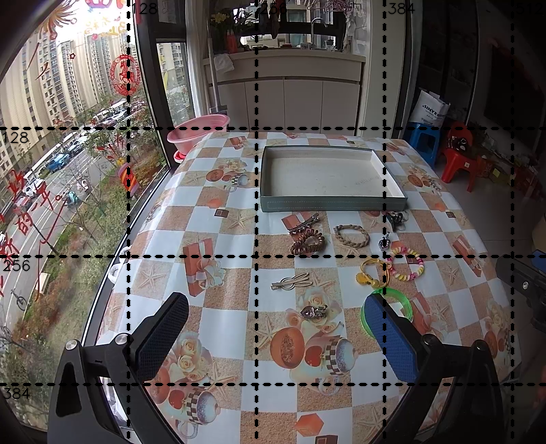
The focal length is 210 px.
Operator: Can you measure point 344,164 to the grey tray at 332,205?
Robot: Roughly 186 millimeters.
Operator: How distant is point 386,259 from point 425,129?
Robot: Roughly 1694 millimeters.
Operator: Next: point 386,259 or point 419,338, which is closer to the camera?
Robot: Point 419,338.
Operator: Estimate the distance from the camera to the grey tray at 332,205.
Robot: Roughly 372 millimeters.
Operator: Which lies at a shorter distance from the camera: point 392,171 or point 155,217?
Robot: Point 155,217.
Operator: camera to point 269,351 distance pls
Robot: Roughly 225 millimeters.
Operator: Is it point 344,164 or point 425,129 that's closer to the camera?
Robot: Point 344,164.
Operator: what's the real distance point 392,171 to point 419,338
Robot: Roughly 531 millimeters.
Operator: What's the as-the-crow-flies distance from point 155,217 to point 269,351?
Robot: Roughly 325 millimeters.
